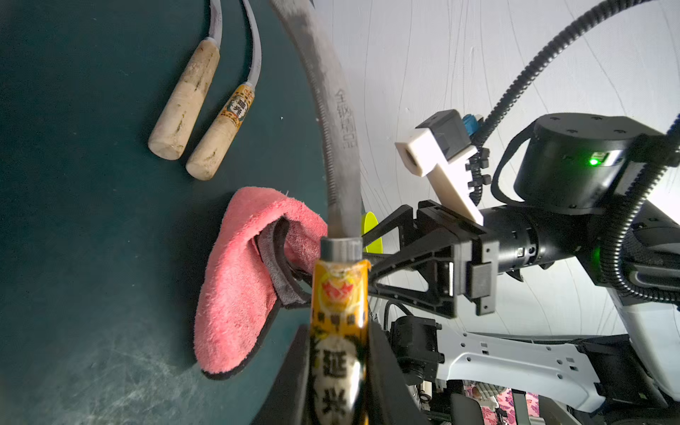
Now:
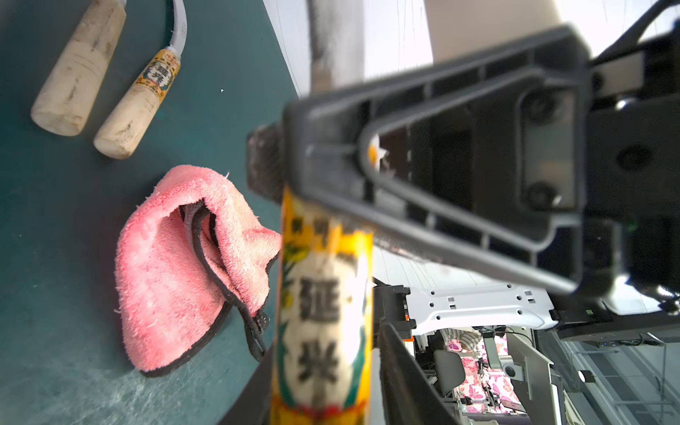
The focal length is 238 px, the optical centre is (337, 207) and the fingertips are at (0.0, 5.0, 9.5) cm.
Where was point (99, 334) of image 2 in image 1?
[170, 333]
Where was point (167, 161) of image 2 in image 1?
[235, 181]
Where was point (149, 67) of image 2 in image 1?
[231, 100]
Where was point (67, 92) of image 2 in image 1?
[176, 126]
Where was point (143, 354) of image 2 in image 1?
[212, 358]
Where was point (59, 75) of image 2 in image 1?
[171, 111]
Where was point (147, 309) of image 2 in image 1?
[224, 318]
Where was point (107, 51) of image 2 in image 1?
[205, 89]
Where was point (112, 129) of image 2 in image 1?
[201, 155]
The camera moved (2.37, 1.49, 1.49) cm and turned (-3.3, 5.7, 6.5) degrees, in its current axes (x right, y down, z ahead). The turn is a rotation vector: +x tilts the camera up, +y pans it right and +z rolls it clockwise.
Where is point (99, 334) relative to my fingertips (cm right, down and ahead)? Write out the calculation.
In image 1: (170, 333)
Lens distortion: small
Without the rotation = (170, 333) rotated by (3.3, -5.7, -6.5) degrees = (154, 345)
Shift in x = 154 − 99 = 55 px
Pixels from centre = 154 − 337 = -183 px
Depth = (focal length × move right − pixels from centre × move ahead) / shift = (238 × 2.37 − (-183) × 1.49) / 55 = (564.06 − (-272.67)) / 55 = 836.73 / 55 = 15.2 cm
Right of the camera ≈ -15.3 cm
Down from the camera ≈ 7.7 cm
From the fingertips = (right, down, depth) − fingertips = (-15.3, 7.7, 15.2) − (0.0, 5.0, 9.5) = (-15.3, 2.7, 5.7) cm
Would the fingertips close on that exact spot? no
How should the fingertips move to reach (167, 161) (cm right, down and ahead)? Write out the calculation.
In image 1: (235, 181)
Lens distortion: small
Without the rotation = (235, 181) rotated by (3.3, -5.7, -6.5) degrees = (202, 179)
Shift in x = 202 − 167 = 35 px
Pixels from centre = 202 − 337 = -135 px
Depth = (focal length × move right − pixels from centre × move ahead) / shift = (238 × 2.37 − (-135) × 1.49) / 35 = (564.06 − (-201.15)) / 35 = 765.21 / 35 = 21.9 cm
Right of the camera ≈ -15.7 cm
Down from the camera ≈ -3.9 cm
From the fingertips = (right, down, depth) − fingertips = (-15.7, -3.9, 21.9) − (0.0, 5.0, 9.5) = (-15.7, -8.9, 12.4) cm
Would the fingertips close on that exact spot? no
